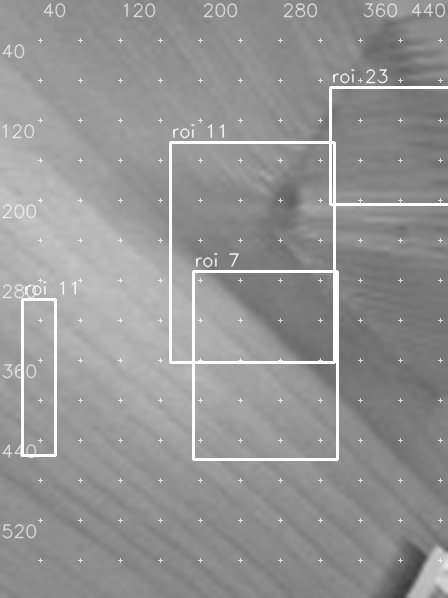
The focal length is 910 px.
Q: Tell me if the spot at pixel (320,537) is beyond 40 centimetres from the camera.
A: Nope
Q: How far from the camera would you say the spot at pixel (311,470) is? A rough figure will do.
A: Around 27 centimetres
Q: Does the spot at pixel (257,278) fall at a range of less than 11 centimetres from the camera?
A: Nope
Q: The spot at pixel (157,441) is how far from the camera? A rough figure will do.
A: Around 24 centimetres
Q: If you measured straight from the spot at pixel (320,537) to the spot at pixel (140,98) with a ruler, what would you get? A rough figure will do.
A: Around 14 centimetres
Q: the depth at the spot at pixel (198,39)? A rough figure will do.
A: Around 23 centimetres
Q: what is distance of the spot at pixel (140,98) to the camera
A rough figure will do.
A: Around 22 centimetres
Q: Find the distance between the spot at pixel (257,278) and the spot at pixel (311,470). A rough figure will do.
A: Around 6 centimetres
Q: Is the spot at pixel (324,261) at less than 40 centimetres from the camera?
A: Yep
